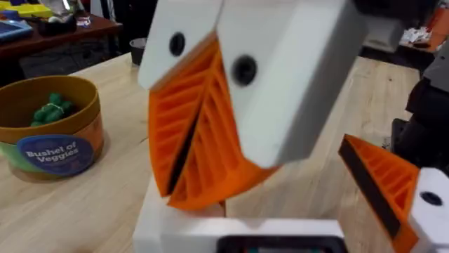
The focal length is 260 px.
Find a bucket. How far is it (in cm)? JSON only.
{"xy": [52, 150], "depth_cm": 31.6}
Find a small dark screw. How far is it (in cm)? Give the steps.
Location: (178, 39)
Edges: (177, 32), (177, 56)
Apparent size = 56 − 32 = 24 px
Actual size ≈ 1.2 cm
Depth = focal length × actual size / apparent size = 260 × 1.2 / 24 = 13.0 cm
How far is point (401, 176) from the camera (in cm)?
15.0
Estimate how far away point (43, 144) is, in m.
0.304
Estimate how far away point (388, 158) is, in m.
0.152
